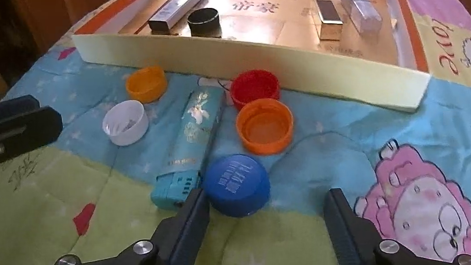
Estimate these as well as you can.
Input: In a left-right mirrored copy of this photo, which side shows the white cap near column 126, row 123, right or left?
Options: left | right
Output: right
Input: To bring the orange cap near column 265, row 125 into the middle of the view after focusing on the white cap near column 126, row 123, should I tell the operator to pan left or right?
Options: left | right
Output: right
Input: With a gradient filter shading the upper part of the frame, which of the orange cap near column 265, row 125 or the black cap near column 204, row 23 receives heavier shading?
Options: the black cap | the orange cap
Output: the black cap
